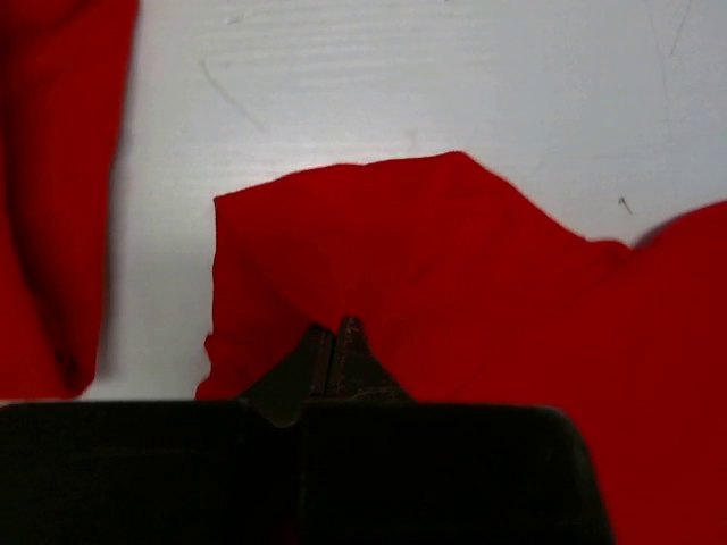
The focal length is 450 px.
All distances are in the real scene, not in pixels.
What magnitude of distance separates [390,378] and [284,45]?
154 millimetres

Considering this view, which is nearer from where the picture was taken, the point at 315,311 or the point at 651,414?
the point at 315,311

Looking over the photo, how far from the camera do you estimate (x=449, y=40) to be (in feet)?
0.63

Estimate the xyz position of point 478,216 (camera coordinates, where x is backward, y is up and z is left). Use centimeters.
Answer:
(-19.4, 2.6, -5.4)

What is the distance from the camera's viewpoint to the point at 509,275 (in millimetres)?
199

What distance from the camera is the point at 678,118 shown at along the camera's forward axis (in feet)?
0.69

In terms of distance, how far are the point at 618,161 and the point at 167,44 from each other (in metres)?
0.21

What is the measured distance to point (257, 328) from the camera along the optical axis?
0.18 meters

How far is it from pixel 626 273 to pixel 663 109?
0.08m

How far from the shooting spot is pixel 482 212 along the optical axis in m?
0.20

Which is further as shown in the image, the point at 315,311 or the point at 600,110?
the point at 600,110

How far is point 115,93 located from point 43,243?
6.4 centimetres

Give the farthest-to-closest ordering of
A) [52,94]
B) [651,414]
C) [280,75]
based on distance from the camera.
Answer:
[651,414]
[280,75]
[52,94]

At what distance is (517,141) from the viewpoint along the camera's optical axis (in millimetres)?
200

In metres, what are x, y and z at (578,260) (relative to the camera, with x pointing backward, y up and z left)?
(-0.205, 0.008, -0.103)

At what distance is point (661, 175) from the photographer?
0.690 ft

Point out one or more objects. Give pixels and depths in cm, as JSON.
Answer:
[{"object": "shirt", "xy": [454, 262], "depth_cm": 19.4}]

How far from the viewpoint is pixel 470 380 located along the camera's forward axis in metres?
0.20
